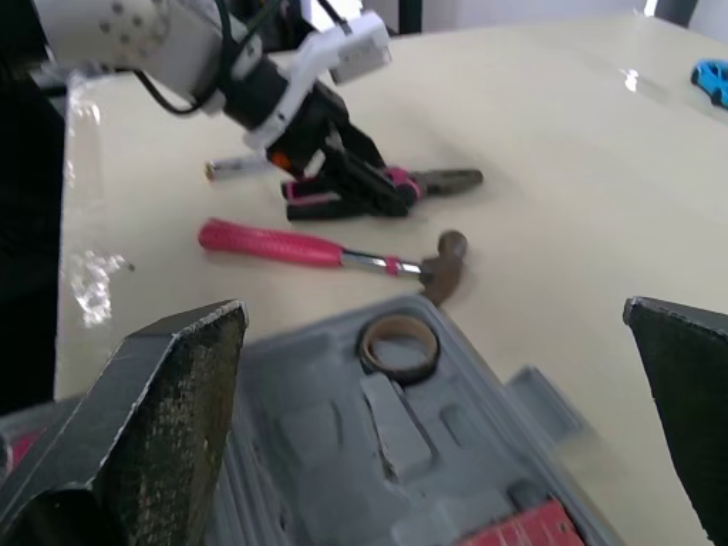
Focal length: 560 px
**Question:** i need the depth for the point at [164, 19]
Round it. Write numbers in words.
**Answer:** Thirty-one centimetres

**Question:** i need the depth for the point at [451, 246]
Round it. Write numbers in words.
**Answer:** Thirty-six centimetres

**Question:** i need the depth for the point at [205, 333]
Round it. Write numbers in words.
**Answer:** Eight centimetres

